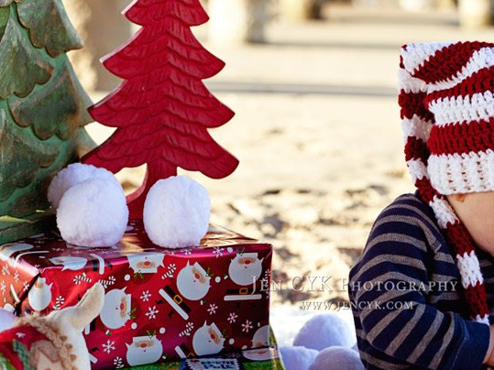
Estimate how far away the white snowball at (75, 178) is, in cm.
229.4
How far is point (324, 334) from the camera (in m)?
2.431
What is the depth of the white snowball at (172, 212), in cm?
221.9
